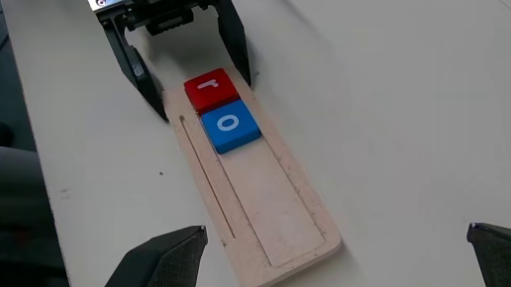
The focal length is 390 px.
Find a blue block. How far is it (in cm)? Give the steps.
Position in the image: (230, 125)
Edge pixels: (208, 136), (252, 116)
Apparent size = √((252 − 208)² + (136 − 116)²) = 48 px
Physical size ≈ 3.2 cm
Depth = focal length × physical size ÷ apparent size = 390 × 3.2 ÷ 48 = 26.0 cm
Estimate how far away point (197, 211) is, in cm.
24.3
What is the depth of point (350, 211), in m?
0.24
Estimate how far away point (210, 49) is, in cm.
30.4
